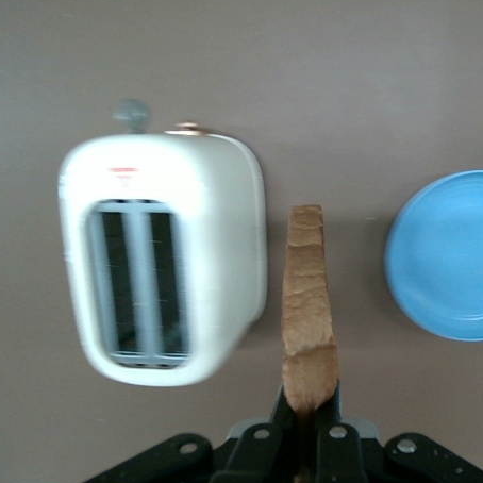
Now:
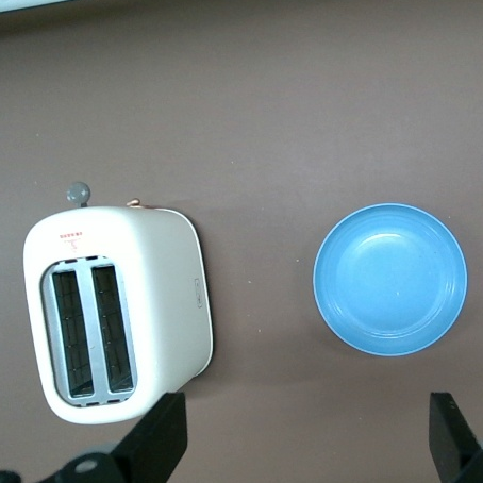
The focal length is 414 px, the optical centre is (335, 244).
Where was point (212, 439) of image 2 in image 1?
[249, 390]
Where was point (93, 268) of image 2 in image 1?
[146, 213]
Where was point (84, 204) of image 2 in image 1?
[138, 130]
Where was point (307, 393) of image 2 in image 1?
[358, 360]
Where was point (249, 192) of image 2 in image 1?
[326, 129]
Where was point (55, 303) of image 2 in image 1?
[100, 248]
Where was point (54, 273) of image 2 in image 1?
[100, 212]
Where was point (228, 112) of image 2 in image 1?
[312, 21]
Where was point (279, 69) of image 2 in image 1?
out of view
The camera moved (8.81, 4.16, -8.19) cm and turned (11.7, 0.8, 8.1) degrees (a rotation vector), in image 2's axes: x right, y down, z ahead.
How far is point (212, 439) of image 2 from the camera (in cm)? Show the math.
Match in image 1: (249, 390)
Lens distortion: small
Without the rotation = (249, 390) rotated by (-11.7, -0.8, -8.1) degrees = (264, 507)
Parallax in y = 507 - 439 = 68 px
Pixels from centre = 507 - 244 = 263 px
Depth = (focal length * move down - pixels from centre * move ahead) / parallax = (414 * 4.16 - 263 * (-8.19)) / 68 = (1722.24 - (-2153.97)) / 68 = 3876.21 / 68 = 57.0 cm
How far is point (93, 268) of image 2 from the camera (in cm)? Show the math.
Match in image 1: (146, 213)
Lens distortion: small
Without the rotation = (146, 213) rotated by (-11.7, -0.8, -8.1) degrees = (140, 326)
Parallax in y = 326 - 268 = 58 px
Pixels from centre = 326 - 244 = 82 px
Depth = (focal length * move down - pixels from centre * move ahead) / parallax = (414 * 4.16 - 82 * (-8.19)) / 58 = (1722.24 - (-671.58)) / 58 = 2393.82 / 58 = 41.3 cm
